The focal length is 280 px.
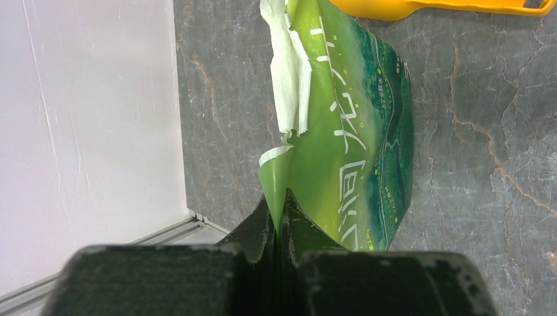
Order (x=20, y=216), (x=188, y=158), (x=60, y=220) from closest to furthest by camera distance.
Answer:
(x=20, y=216) < (x=60, y=220) < (x=188, y=158)

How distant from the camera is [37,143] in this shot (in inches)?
18.27

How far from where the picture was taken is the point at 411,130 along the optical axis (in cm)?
32.2

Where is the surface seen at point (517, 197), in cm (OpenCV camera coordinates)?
(24.3, 4.1, 29.1)

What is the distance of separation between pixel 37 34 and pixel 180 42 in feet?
0.75

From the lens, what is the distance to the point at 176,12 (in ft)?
1.87

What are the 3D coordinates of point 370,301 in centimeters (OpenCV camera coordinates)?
(0.9, 1.5, 3.0)

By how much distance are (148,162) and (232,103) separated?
0.814 feet

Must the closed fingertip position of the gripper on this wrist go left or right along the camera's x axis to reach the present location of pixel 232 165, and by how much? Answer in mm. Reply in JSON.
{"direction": "left", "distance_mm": 97}

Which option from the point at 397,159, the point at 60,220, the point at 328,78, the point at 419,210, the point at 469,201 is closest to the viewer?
the point at 328,78

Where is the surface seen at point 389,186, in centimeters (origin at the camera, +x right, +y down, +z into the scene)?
(9.7, 2.6, 26.0)

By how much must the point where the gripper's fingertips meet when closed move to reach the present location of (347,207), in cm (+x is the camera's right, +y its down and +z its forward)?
(4.5, 1.4, 4.2)

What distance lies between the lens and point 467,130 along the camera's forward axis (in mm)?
306

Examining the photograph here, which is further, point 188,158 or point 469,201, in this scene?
point 188,158

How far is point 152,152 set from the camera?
620mm

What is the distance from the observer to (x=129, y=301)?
30mm

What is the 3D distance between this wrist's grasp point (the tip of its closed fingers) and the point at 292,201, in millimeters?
29

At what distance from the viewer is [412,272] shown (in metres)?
0.03

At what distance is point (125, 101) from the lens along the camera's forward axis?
55.6cm

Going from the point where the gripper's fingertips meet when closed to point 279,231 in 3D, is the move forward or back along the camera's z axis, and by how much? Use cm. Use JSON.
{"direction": "back", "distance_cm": 5.8}

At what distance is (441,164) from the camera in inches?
12.97

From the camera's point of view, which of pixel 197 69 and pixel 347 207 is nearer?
pixel 347 207

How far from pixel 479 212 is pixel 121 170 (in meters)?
0.61

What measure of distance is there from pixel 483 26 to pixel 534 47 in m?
0.05

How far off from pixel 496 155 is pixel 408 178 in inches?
3.54

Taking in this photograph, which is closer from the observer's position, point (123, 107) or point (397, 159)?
point (397, 159)

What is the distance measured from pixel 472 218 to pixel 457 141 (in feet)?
0.30
